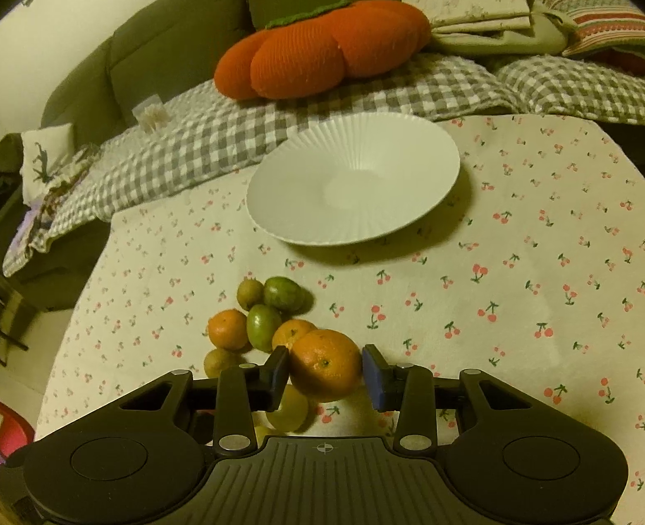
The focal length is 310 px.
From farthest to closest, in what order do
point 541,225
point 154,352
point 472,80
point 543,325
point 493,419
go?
1. point 472,80
2. point 154,352
3. point 541,225
4. point 543,325
5. point 493,419

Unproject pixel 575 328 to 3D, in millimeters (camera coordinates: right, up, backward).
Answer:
(176, -43, -158)

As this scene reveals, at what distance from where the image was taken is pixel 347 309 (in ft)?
0.757

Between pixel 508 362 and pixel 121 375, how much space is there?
35.0 centimetres

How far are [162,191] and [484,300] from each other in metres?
0.476

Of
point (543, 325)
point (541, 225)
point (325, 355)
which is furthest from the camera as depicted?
point (541, 225)

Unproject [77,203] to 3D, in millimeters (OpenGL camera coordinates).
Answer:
(-569, 145, -541)

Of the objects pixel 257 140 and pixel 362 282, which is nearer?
pixel 362 282

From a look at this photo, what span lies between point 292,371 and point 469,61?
539mm

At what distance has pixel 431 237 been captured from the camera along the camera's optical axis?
0.249m

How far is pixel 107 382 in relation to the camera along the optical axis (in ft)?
0.849

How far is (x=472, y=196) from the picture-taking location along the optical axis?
26.4cm

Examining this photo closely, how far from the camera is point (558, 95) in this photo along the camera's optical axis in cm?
28.3

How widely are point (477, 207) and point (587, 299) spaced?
129 mm

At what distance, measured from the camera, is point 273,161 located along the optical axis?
0.336m

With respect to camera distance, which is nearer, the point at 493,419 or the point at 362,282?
the point at 493,419

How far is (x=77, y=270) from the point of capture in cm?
67.1

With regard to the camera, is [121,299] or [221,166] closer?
[121,299]

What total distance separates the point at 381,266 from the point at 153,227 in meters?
0.354

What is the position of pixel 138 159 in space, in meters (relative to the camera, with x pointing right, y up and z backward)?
(-0.333, 0.191, -0.467)

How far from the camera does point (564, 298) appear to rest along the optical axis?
17.4cm

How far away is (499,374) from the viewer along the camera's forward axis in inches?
6.38

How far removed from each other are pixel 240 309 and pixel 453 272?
0.180 m
